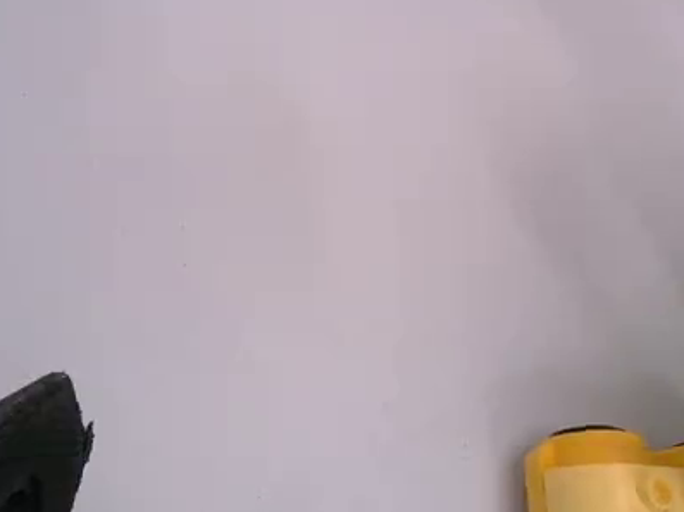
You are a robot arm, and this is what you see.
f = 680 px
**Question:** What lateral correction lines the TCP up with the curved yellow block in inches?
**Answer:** right 2.3 inches

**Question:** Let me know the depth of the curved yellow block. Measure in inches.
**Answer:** roughly 7.5 inches

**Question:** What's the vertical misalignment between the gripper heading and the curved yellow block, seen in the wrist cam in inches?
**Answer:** down 3.8 inches

